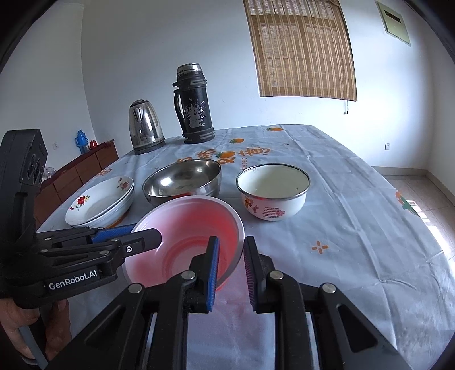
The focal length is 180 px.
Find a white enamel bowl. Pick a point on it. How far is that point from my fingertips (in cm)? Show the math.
Where the fingertips would meet: pixel (230, 244), depth ≈ 12.9 cm
White enamel bowl: pixel (273, 191), depth ≈ 28.7 cm
Forward = object depth − fingertip depth = 28.7 − 12.9 = 15.8 cm
Right of the fingertips ≈ 7.3 cm
Down from the fingertips ≈ -4.5 cm
Total distance = √(forward² + right² + down²) = √(15.8² + 7.3² + (-4.5)²) = 18.0 cm
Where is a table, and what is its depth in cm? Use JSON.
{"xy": [355, 222], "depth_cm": 20.1}
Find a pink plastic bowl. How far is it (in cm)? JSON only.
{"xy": [185, 236], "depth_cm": 18.3}
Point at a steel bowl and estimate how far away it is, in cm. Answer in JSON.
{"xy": [182, 182], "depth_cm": 30.4}
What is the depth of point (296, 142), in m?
0.52
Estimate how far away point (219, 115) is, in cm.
180.4
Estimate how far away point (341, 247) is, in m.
0.17
